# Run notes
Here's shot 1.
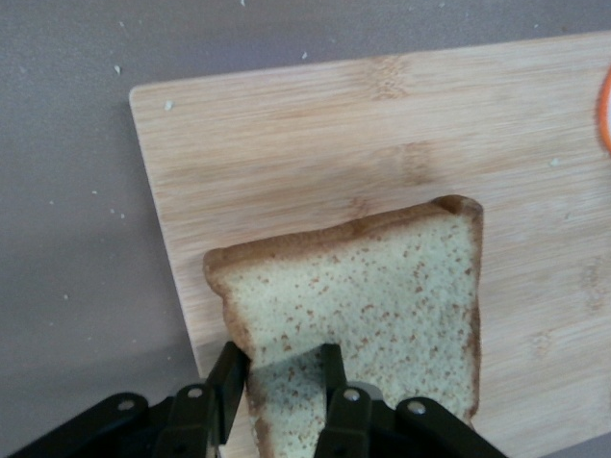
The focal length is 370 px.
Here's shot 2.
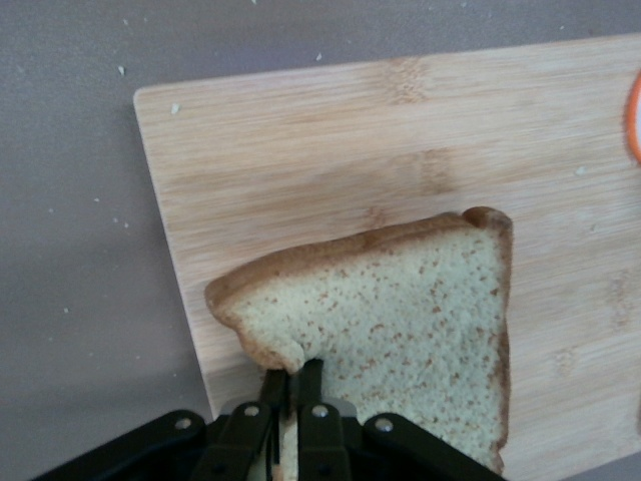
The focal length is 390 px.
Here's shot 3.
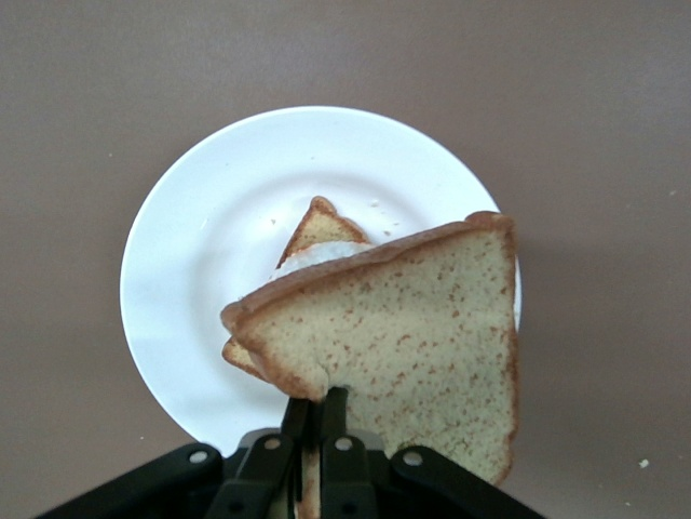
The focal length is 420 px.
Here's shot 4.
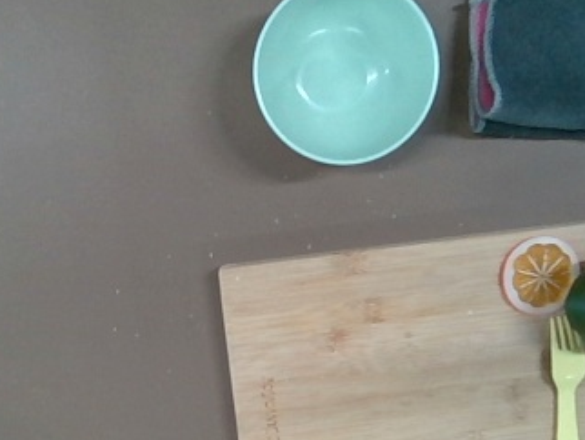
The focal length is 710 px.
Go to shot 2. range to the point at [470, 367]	16.3 cm
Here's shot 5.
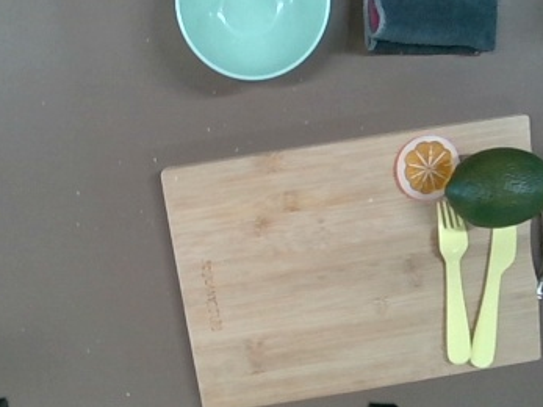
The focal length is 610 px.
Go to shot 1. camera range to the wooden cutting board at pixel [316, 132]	15.0 cm
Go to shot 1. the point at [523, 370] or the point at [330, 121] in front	the point at [330, 121]
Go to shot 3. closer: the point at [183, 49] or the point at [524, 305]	the point at [183, 49]
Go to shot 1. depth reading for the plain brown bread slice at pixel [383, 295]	15.4 cm
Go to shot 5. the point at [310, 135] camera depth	54.5 cm
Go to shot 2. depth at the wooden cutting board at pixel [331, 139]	14.8 cm
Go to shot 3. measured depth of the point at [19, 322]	27.5 cm
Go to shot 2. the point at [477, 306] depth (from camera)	15.7 cm
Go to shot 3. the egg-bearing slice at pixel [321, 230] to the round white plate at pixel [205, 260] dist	7.2 cm
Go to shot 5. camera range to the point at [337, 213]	54.7 cm
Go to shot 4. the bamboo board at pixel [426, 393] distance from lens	53.7 cm
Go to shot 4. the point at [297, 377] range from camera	52.5 cm
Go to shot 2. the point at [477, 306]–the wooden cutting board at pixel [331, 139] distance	8.9 cm
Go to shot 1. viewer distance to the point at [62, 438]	9.7 cm
